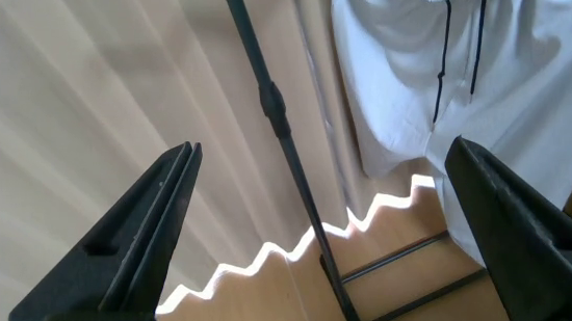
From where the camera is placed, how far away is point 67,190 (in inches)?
32.33

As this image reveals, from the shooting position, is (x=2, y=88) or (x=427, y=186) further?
(x=427, y=186)

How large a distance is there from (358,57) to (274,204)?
1.749 ft

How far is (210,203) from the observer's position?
0.97 meters

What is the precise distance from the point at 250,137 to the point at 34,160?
46.8 centimetres

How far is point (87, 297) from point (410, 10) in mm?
547

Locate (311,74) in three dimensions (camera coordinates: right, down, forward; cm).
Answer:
(5.5, -19.4, 77.0)

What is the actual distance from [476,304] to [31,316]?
1140 mm

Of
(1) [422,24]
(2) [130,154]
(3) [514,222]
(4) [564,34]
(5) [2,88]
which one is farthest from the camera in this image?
(2) [130,154]

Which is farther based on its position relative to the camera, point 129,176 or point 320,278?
point 320,278

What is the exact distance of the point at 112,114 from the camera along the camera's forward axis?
2.436 feet

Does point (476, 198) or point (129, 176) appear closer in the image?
point (476, 198)

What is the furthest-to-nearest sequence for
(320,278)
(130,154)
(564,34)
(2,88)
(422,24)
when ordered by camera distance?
(320,278) > (130,154) > (2,88) > (422,24) > (564,34)

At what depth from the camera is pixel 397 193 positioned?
123.4 centimetres

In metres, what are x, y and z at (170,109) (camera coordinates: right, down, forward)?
(-0.258, -0.112, 0.759)

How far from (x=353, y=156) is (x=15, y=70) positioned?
780 mm

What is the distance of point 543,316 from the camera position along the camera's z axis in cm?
9.4

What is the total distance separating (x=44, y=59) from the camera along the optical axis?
2.129ft

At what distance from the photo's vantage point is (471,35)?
444 mm

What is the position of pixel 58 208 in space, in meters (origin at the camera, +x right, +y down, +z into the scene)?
(-0.565, 0.119, 0.851)

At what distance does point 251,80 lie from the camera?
0.79 m

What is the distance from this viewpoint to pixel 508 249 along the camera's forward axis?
0.11 meters

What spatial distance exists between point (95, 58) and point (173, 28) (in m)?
0.15
